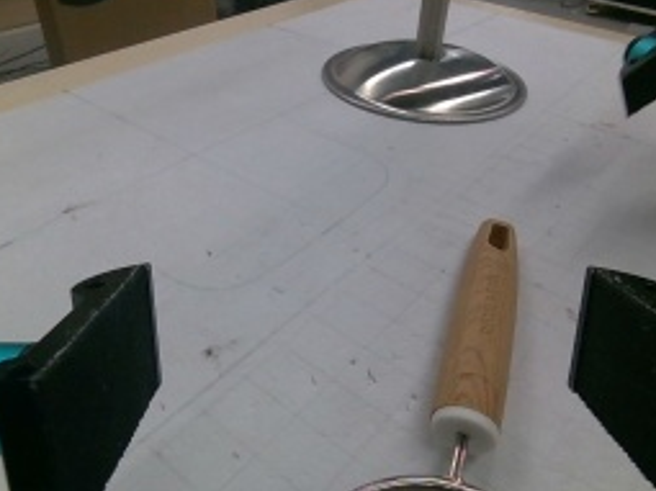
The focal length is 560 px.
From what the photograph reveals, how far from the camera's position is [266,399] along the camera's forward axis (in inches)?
7.42

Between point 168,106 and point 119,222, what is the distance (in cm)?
12.8

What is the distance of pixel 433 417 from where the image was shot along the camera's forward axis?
16.9cm

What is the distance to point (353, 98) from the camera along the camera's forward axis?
38.1cm

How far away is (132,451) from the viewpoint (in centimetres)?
17.0

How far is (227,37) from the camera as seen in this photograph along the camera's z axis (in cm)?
47.6

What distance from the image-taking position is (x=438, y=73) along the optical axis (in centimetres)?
41.0

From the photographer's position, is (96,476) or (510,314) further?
(510,314)

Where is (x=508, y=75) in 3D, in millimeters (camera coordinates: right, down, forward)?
(132, -125, 420)

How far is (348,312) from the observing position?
22.5 centimetres

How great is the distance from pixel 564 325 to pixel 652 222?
10.4 cm

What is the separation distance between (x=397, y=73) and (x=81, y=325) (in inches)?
14.44

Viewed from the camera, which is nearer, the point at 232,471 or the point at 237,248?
the point at 232,471

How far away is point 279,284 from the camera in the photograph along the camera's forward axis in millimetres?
235

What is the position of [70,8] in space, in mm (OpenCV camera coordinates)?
(-746, -685, 1618)

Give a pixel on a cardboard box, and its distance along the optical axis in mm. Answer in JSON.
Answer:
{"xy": [119, 6], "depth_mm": 1684}

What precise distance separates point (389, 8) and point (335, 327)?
44.4 cm

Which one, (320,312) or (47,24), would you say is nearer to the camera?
(320,312)
